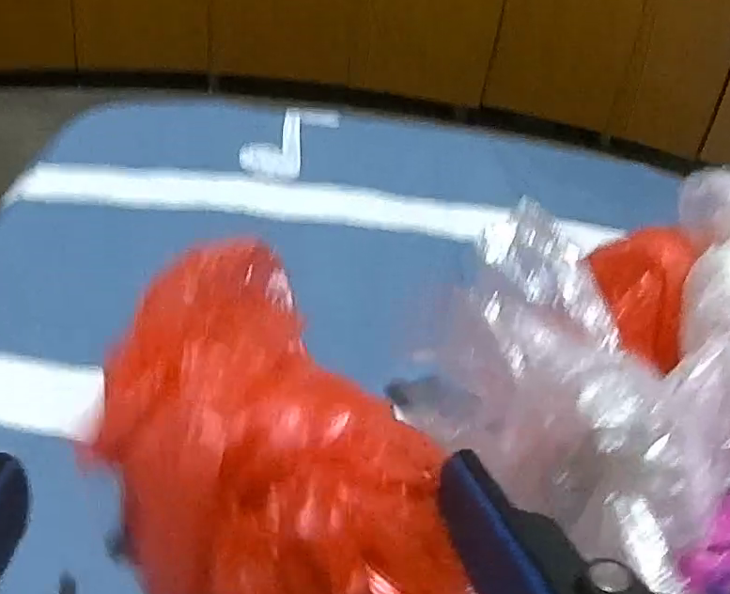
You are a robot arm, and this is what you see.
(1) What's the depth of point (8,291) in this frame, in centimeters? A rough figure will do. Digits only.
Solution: 20
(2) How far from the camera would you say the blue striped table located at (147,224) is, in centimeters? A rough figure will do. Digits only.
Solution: 24
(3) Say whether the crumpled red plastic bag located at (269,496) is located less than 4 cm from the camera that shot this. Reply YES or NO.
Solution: NO
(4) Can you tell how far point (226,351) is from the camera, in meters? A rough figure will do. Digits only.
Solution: 0.11
